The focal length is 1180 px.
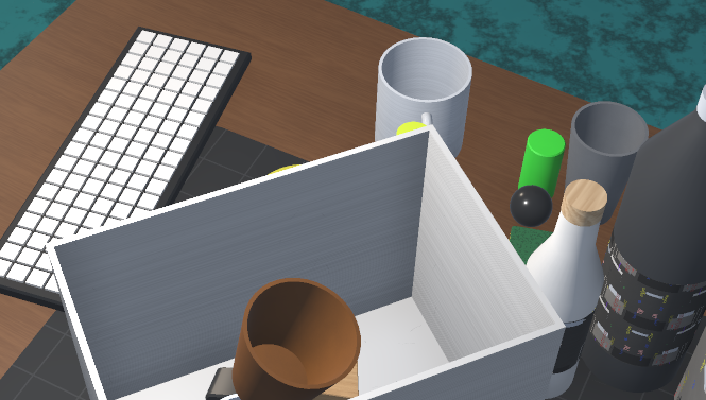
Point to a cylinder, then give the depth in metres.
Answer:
[543,160], 1.095 metres

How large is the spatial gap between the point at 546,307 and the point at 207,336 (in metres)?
0.31

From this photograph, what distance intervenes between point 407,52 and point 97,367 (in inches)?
17.14

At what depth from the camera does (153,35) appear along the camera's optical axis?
1256 mm

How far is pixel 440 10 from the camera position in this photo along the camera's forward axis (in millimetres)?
2622

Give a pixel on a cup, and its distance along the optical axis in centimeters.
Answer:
[293, 346], 85.4 centimeters

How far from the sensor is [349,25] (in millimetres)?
1300

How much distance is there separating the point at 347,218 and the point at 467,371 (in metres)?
0.20

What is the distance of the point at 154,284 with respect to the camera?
89.5 cm

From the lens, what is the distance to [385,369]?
1.01m

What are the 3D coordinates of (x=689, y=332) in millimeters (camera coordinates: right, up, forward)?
(269, -106, 953)

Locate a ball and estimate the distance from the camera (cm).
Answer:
(531,206), 109.4 cm

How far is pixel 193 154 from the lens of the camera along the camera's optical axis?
1.15m

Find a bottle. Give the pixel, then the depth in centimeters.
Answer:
(672, 242), 85.5 centimeters

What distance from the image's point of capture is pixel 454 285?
3.107 ft

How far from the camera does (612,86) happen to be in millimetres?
2479

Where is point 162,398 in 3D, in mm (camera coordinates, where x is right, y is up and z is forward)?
(-160, -167, 989)

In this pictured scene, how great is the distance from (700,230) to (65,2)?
6.669 ft
